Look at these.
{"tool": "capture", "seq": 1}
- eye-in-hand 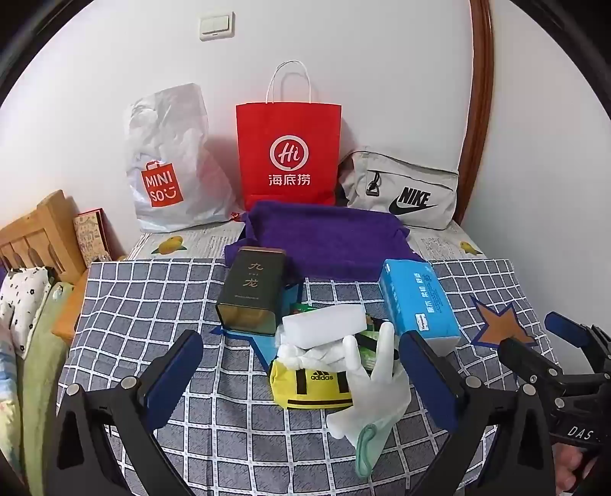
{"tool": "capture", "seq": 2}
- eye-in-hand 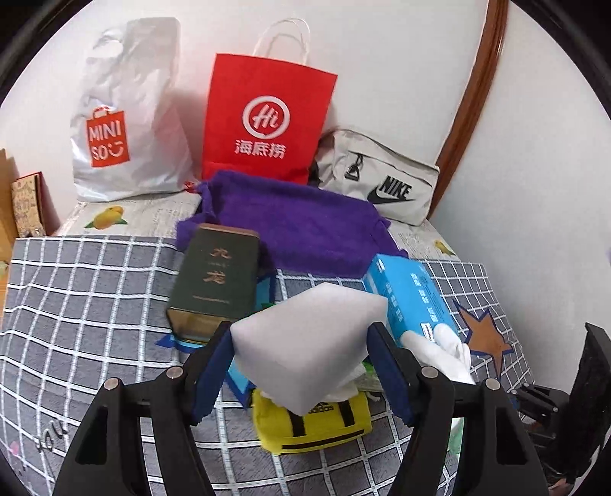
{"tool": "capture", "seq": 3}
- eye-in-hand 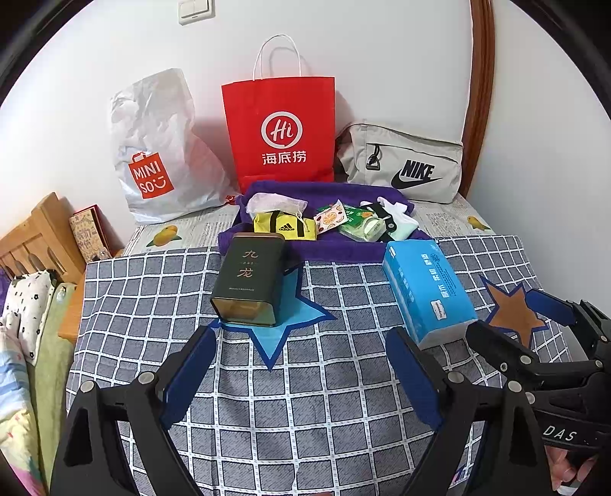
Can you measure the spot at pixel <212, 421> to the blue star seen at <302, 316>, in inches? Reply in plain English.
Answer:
Straight-line distance, the spot at pixel <212, 421> to the blue star seen at <302, 316>: 7.1 inches.
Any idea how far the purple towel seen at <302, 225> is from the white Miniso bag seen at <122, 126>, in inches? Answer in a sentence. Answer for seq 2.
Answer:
The distance separating the purple towel seen at <302, 225> and the white Miniso bag seen at <122, 126> is roughly 13.8 inches.
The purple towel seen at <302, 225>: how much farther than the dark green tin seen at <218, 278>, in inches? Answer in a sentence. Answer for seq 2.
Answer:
Relative to the camera, the purple towel seen at <302, 225> is deeper than the dark green tin seen at <218, 278> by 8.0 inches.
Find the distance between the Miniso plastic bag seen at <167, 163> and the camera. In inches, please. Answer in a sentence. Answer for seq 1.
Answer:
Relative to the camera, the Miniso plastic bag seen at <167, 163> sits at a depth of 14.7 inches.
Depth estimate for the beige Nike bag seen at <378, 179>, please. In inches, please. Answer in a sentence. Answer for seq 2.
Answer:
The z-distance from the camera to the beige Nike bag seen at <378, 179> is 18.8 inches.
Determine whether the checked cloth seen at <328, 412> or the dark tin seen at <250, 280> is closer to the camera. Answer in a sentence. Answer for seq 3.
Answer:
Comparing the checked cloth seen at <328, 412> and the dark tin seen at <250, 280>, the smaller distance from the camera belongs to the checked cloth.
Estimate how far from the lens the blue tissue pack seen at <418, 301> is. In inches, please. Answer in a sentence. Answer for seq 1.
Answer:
The image puts the blue tissue pack seen at <418, 301> at a depth of 11.6 inches.
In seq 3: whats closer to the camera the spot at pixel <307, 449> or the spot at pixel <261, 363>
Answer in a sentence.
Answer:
Between the spot at pixel <307, 449> and the spot at pixel <261, 363>, the lens is nearest to the spot at pixel <307, 449>.
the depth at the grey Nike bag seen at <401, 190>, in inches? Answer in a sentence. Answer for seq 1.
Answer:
The grey Nike bag seen at <401, 190> has a depth from the camera of 20.5 inches.
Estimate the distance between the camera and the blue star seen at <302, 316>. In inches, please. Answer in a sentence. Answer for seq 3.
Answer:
The range from the camera to the blue star seen at <302, 316> is 12.3 inches.
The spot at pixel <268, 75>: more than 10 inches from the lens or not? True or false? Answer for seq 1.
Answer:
True
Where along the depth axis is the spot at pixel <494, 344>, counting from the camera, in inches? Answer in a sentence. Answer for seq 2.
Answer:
From where the picture was taken, the spot at pixel <494, 344> is about 12.3 inches away.
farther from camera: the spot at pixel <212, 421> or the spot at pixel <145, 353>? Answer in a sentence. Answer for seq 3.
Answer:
Between the spot at pixel <212, 421> and the spot at pixel <145, 353>, the one lying at greater depth is the spot at pixel <145, 353>.
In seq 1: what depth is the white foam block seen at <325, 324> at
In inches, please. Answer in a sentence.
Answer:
The z-distance from the camera to the white foam block seen at <325, 324> is 9.3 inches.
